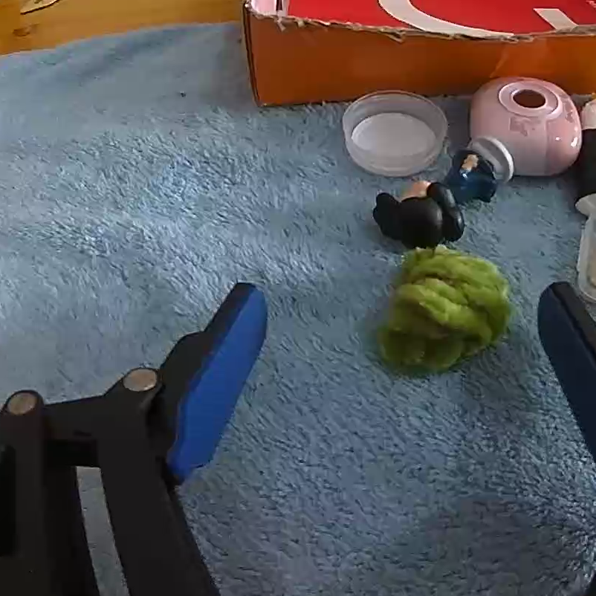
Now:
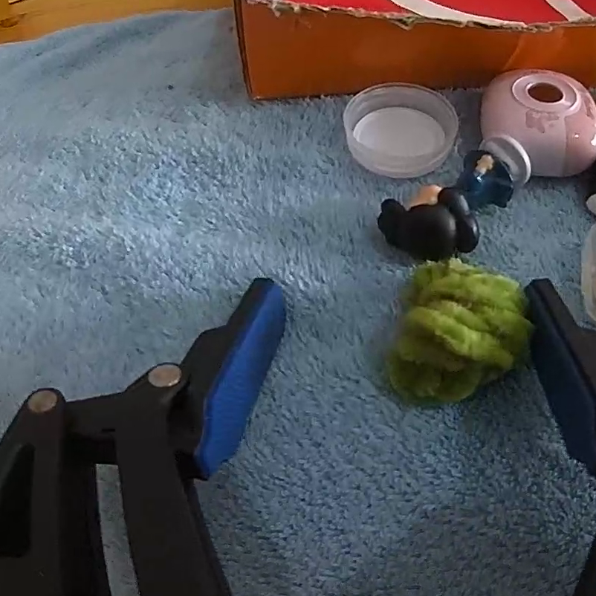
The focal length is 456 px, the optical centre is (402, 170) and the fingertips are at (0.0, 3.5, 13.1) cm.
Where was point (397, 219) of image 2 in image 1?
[390, 211]
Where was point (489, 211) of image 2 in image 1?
[475, 205]
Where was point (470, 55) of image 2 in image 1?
[458, 65]
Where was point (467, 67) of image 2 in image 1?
[456, 76]
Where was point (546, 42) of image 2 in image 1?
[529, 52]
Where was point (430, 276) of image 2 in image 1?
[418, 260]
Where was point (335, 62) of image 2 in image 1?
[335, 72]
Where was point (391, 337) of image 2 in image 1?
[382, 316]
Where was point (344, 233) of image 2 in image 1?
[342, 225]
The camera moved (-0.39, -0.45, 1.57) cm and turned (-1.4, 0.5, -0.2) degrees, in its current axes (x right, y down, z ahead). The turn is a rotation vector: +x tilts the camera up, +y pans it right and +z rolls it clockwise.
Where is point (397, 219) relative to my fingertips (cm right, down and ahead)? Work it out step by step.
In image 1: (390, 211)
Lens distortion: small
Corrected for the turn = (390, 211) rotated by (1.4, -0.5, 0.2) degrees = (386, 200)
Shift in y = 200 - 219 = -19 px
Pixels from centre = 200 - 170 = 30 px
Depth = (focal length · move down - pixels from centre · move ahead) / shift = (456 · (-0.45) - 30 · 1.57) / (-19) = (-205.2 - 47.1) / (-19) = -252.3 / (-19) = 13.3 cm
Right of the camera = (x - centre x) · depth / focal length = (397 - 402) · 13.3 / 456 = -0.1 cm
Down from the camera = (y - centre y) · depth / focal length = (219 - 170) · 13.3 / 456 = 1.4 cm
Offset = (right, down, depth) - fingertips = (-0.1, 1.4, 13.3) - (0.0, 3.5, 13.1) = (-0.1, -2.1, 0.2) cm
If I closed now, would that point be between the fingertips? no
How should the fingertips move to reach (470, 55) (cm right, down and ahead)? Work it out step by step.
In image 1: (458, 65)
Lens distortion: small
Corrected for the turn = (458, 65) rotated by (1.4, -0.5, 0.2) degrees = (455, 54)
Shift in x = 455 - 470 = -15 px
Pixels from centre = 455 - 402 = 53 px
Depth = (focal length · move right - pixels from centre · move ahead) / shift = (456 · (-0.39) - 53 · 1.57) / (-15) = (-177.84 - 83.21) / (-15) = -261.05 / (-15) = 17.4 cm
Right of the camera ≈ 2.7 cm
Down from the camera ≈ -4.5 cm
Offset = (right, down, depth) - fingertips = (2.7, -4.5, 17.4) - (0.0, 3.5, 13.1) = (2.7, -8.0, 4.3) cm
If I closed now, would that point be between the fingertips? no
